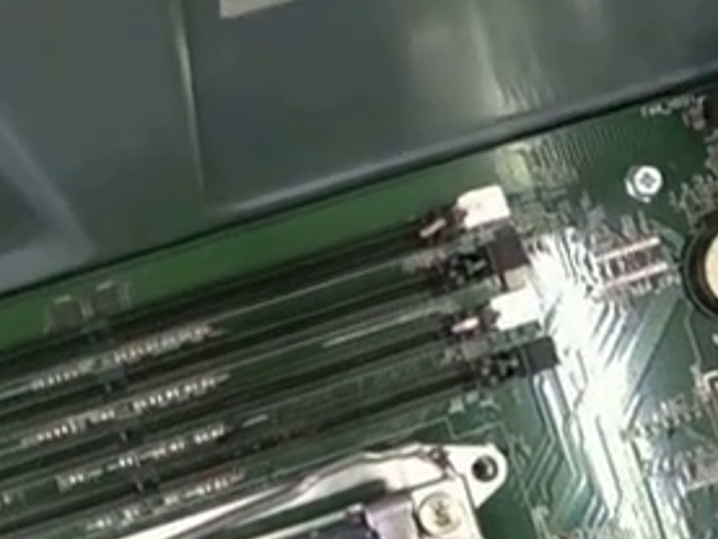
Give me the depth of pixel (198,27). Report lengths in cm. 11.2 cm
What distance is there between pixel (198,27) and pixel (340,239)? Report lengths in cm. 10.2 cm
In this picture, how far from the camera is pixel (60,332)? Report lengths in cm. 20.2 cm
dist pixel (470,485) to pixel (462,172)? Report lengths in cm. 6.5 cm
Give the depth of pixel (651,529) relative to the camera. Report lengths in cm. 21.2 cm
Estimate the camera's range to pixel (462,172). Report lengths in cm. 21.8 cm
